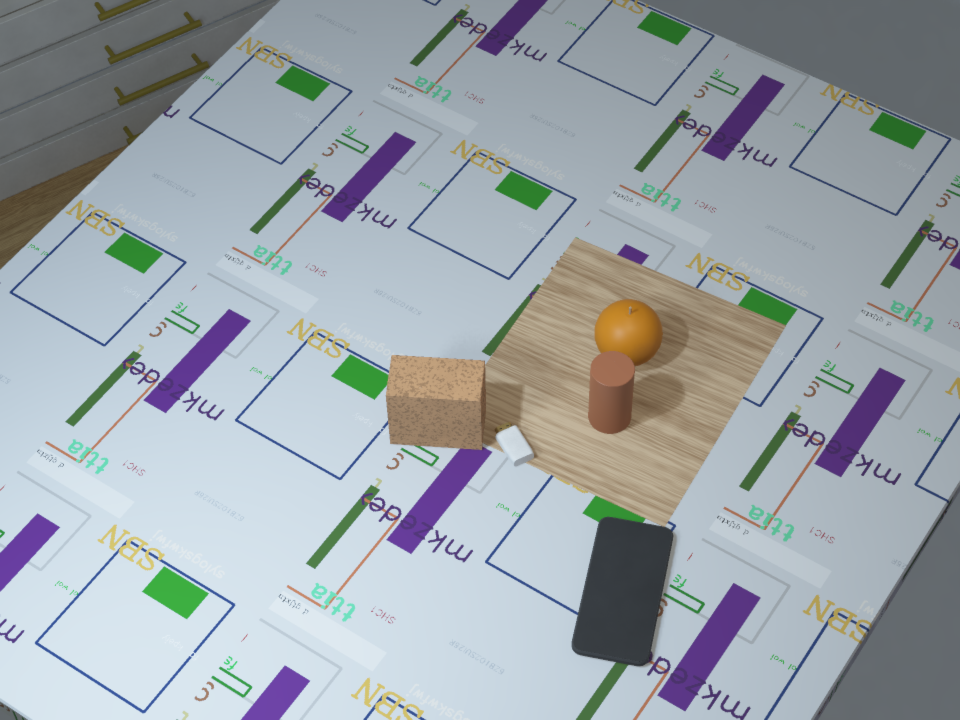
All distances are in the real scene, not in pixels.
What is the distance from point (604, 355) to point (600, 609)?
10.29 inches

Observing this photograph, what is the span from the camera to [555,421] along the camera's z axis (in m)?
2.059

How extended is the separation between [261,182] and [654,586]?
0.684m

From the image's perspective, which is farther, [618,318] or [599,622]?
[618,318]

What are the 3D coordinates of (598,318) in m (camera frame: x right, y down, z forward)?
(0.124, -0.044, 2.080)

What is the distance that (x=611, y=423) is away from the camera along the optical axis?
203.3 centimetres

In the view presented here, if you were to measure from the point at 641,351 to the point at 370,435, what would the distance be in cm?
29.4

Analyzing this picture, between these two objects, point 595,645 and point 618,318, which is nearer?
point 595,645

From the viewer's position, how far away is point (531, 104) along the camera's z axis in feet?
7.653

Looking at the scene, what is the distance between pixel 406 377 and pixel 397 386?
14 mm

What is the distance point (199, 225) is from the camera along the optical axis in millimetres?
2228

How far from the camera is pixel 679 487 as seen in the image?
6.587ft

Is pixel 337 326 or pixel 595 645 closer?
pixel 595 645

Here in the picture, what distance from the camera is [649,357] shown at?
2.071 metres

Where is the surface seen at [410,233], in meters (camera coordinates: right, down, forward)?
(-0.078, -0.141, 2.216)

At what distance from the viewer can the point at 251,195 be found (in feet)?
7.395

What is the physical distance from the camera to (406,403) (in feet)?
6.509
